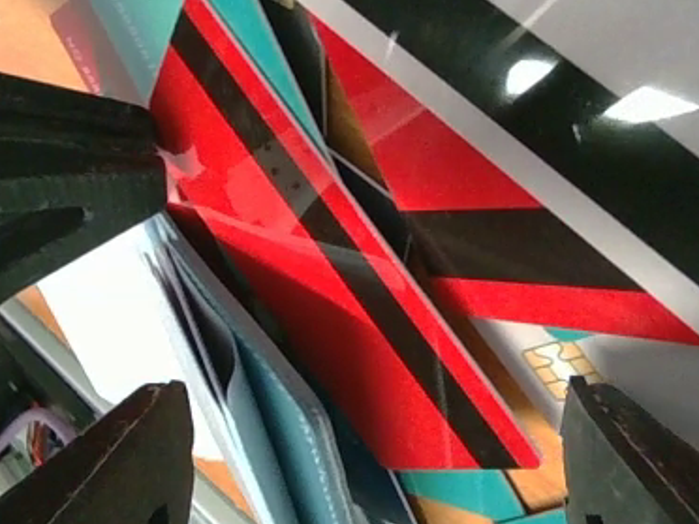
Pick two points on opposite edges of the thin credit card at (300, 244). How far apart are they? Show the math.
Real size ≈ 8.5 cm
Edge pixels: (166, 61), (463, 467)
Apparent size = √((463 − 166)² + (467 − 61)²) = 503 px
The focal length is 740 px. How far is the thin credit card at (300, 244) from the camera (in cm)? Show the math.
Depth = focal length × real size ÷ apparent size = 740 × 8.5 ÷ 503 = 12.5 cm
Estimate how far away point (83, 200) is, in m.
0.125
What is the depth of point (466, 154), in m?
0.088
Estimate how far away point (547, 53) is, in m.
0.072
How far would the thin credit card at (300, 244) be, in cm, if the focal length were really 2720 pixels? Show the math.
Depth = focal length × real size ÷ apparent size = 2720 × 8.5 ÷ 503 = 46.0 cm
